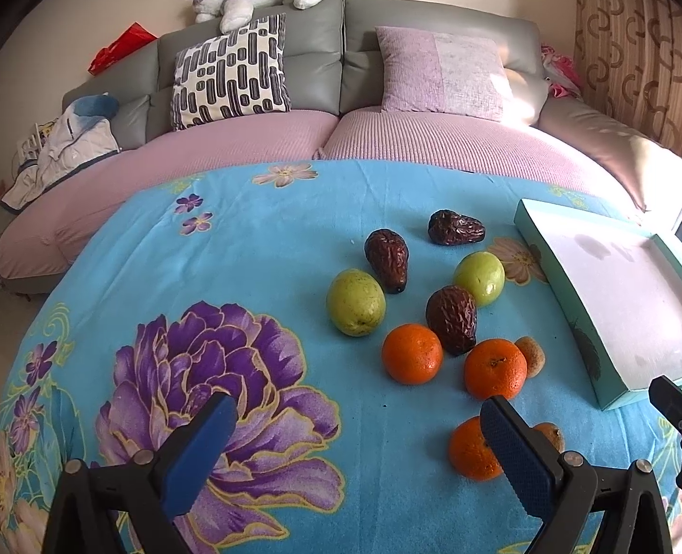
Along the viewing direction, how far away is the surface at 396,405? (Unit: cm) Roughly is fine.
~15 cm
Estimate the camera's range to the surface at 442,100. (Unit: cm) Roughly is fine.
~65 cm
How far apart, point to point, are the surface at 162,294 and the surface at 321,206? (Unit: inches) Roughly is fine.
~7 in
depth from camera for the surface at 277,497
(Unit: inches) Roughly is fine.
~5 in
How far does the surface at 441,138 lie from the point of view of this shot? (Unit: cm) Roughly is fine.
~49 cm
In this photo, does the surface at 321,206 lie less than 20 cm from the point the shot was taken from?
no
